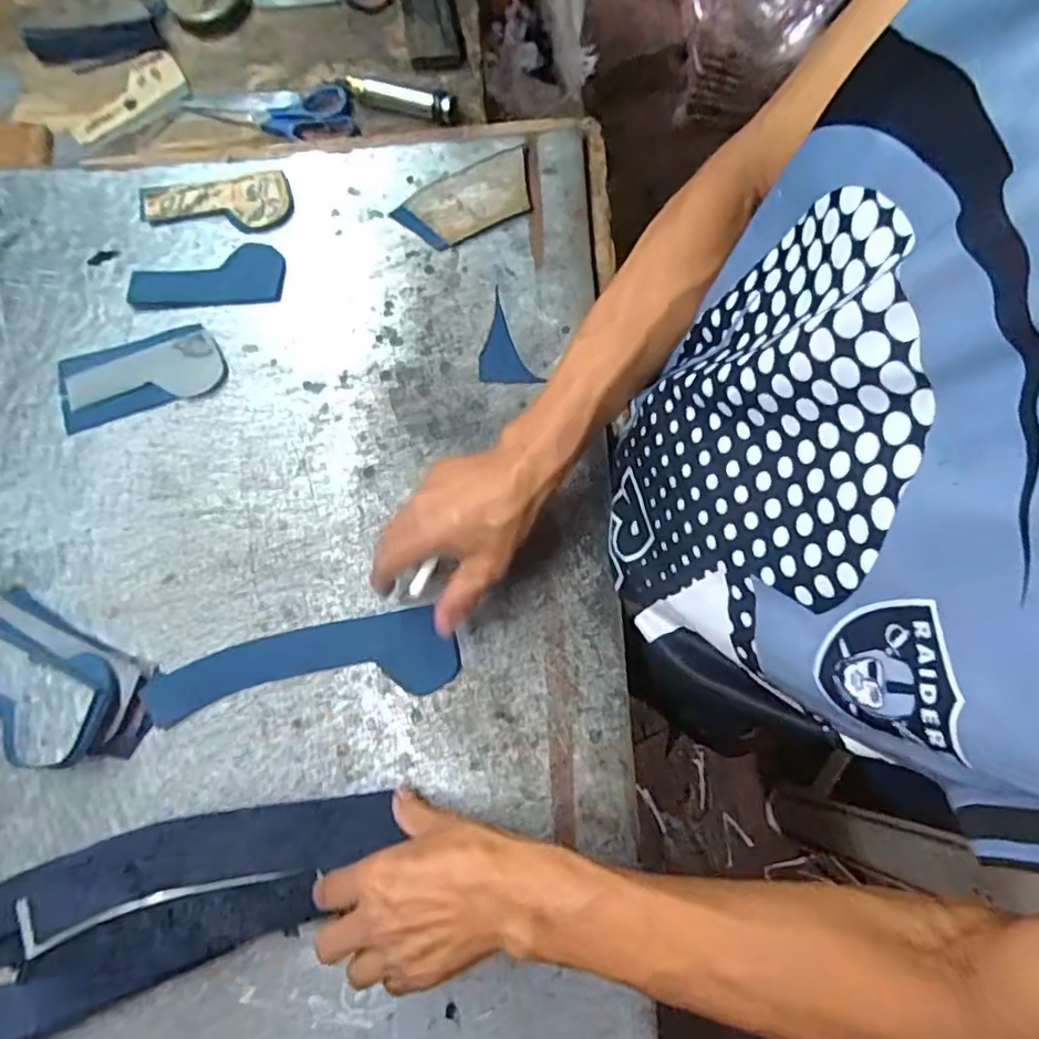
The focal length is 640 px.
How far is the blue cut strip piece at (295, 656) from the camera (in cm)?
48.7
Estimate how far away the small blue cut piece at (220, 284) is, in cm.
57.1
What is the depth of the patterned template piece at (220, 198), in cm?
59.1
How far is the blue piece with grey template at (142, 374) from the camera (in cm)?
54.9
